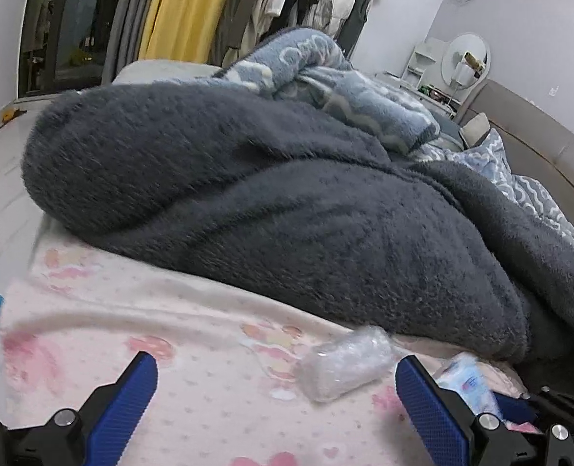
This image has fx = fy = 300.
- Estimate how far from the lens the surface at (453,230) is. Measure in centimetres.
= 26.9
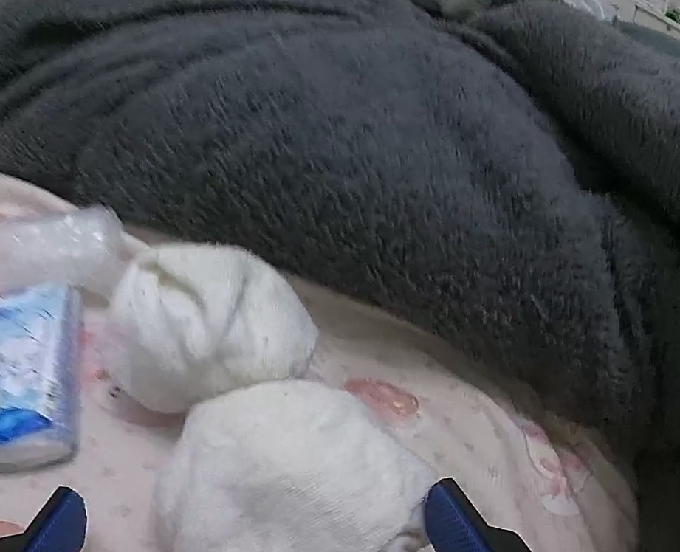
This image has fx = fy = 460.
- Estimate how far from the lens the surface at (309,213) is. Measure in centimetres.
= 16.2
